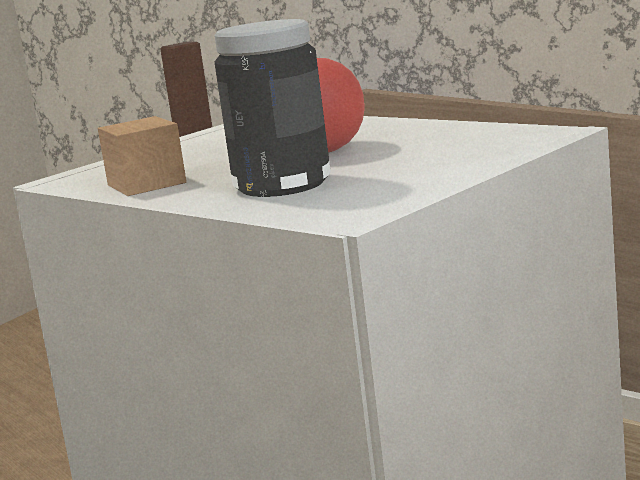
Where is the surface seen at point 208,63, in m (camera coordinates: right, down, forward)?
(-0.429, -0.678, 4.475)

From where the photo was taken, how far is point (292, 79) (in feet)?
2.537

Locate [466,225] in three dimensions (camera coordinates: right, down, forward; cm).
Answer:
(9.5, -0.9, 75.7)

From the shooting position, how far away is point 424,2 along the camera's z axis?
3.894m

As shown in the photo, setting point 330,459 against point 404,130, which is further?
point 404,130

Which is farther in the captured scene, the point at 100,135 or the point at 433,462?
the point at 100,135

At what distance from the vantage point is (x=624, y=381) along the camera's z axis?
142.1 centimetres

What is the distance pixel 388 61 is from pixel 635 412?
2933mm

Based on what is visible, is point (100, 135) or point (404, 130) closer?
point (100, 135)

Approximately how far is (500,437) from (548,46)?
9.992ft

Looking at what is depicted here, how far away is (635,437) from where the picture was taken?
3.994 ft

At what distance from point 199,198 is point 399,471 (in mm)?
237

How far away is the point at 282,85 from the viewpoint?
2.531 feet

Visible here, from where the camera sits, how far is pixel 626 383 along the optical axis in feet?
4.657

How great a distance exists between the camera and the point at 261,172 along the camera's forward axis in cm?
78.8

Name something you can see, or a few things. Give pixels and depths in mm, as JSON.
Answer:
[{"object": "block", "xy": [142, 155], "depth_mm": 850}]

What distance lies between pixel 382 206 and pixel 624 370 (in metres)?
0.775

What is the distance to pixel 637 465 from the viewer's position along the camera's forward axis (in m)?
1.226
